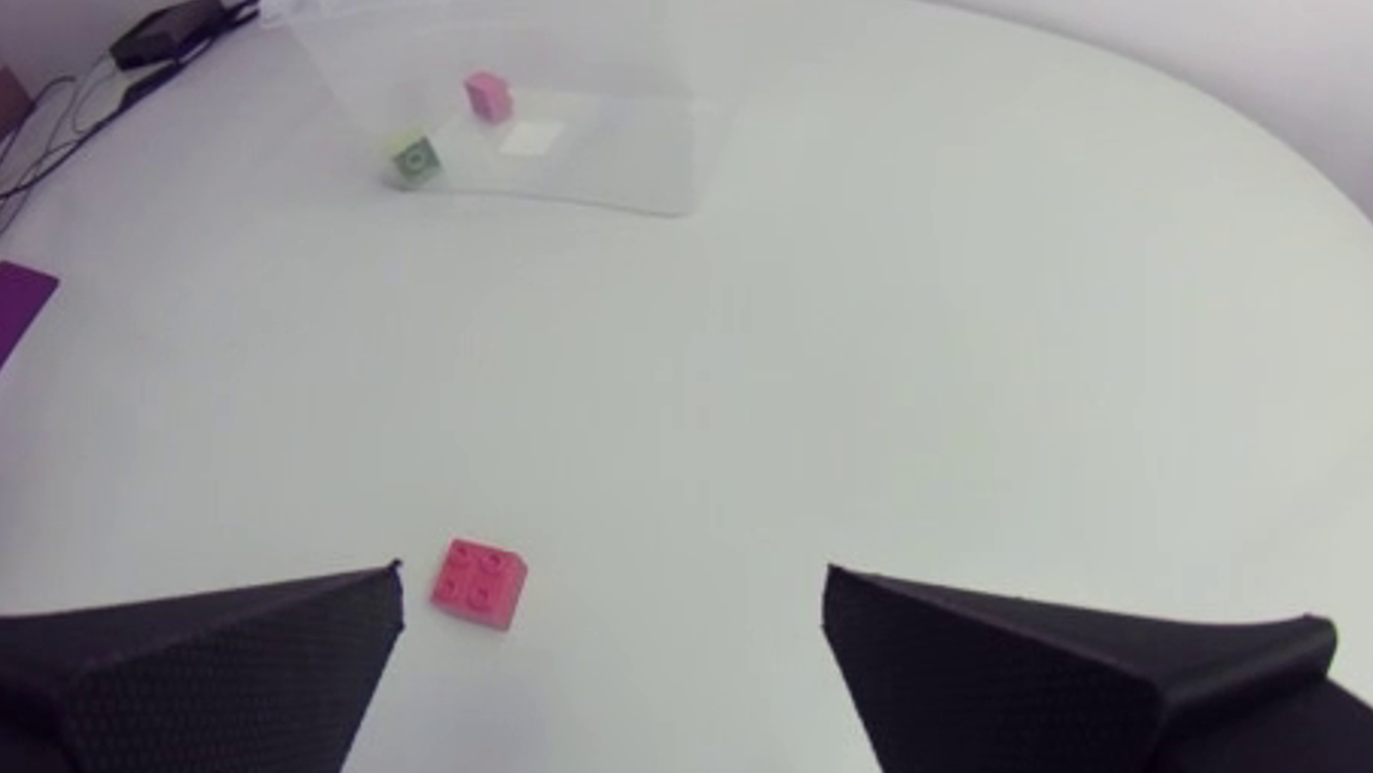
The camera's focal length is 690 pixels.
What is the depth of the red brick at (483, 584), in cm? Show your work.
Physical span ≈ 3.7 cm
Endpoints: (438, 571), (519, 596)
Apparent span = √((519 - 438)² + (596 - 571)²) = 85 px
Depth = focal length · physical span / apparent span = 690 · 3.7 / 85 = 30.0 cm
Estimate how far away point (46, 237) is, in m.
0.597
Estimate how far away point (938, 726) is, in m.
0.069
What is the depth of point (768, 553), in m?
0.290
